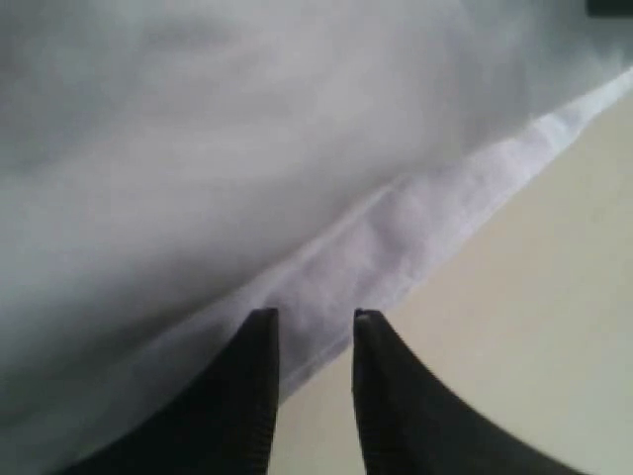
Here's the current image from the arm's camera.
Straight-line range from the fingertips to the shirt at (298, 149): 0.05 m.
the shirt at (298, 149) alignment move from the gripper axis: Left by 0.01 m; up by 0.04 m.
